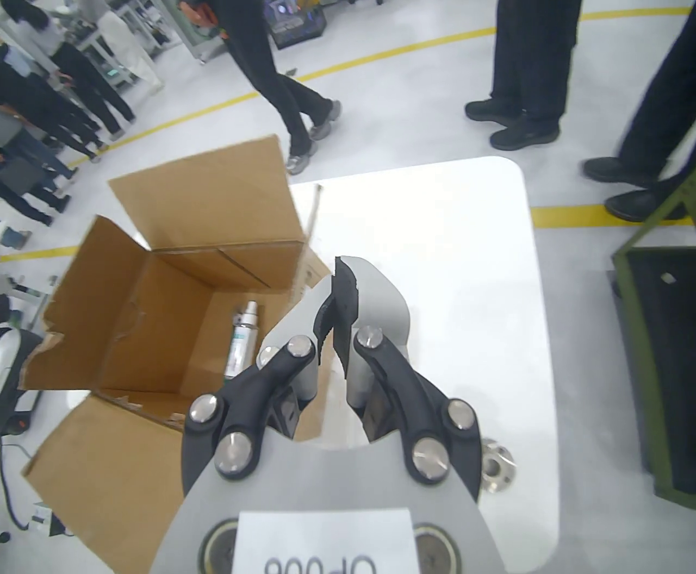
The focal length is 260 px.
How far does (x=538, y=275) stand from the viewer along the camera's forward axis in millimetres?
359

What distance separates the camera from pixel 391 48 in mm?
1983

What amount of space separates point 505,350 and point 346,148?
5.203ft

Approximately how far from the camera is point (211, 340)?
509 mm

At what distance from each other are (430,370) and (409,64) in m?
2.26

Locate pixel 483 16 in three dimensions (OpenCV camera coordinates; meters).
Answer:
(1.153, -2.011, 1.797)

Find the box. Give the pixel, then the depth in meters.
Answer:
(153, 326), 0.436 meters

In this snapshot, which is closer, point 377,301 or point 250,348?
point 377,301

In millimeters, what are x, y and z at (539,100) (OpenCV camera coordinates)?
(854, -737, 992)

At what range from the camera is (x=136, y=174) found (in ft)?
1.11

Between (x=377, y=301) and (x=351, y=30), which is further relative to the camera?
(x=351, y=30)

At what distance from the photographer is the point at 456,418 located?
66 mm

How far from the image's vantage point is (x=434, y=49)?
1800 mm

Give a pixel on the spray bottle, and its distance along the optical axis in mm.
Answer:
(242, 339), 450 mm

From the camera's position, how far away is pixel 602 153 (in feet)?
3.40

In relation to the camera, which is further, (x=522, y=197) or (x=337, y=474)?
(x=522, y=197)

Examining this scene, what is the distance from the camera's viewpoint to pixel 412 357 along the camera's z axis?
1.237 ft

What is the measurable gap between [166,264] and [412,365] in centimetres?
44.1

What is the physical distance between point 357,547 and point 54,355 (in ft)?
1.43
